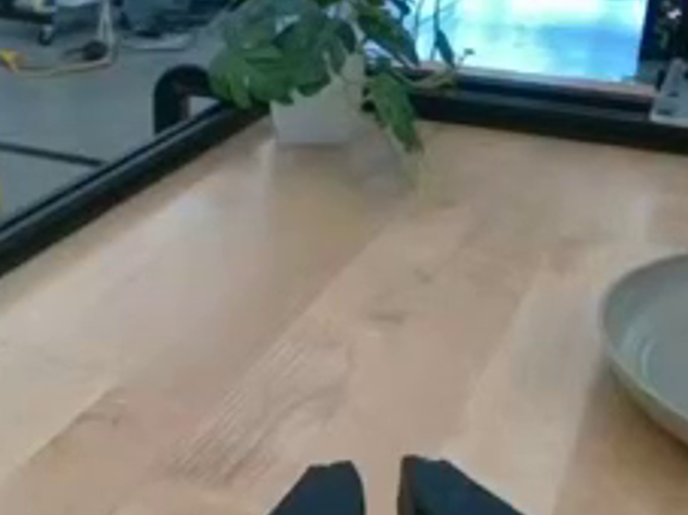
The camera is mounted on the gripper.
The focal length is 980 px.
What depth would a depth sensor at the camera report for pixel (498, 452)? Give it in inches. 14.9 inches
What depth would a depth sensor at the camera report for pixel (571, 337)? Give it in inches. 18.1 inches
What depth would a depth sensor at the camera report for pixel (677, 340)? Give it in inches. 17.8 inches
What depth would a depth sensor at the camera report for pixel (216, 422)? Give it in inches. 15.3 inches
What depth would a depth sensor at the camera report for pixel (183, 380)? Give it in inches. 16.4 inches
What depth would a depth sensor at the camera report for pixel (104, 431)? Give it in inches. 15.0 inches
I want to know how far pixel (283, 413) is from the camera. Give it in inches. 15.6 inches
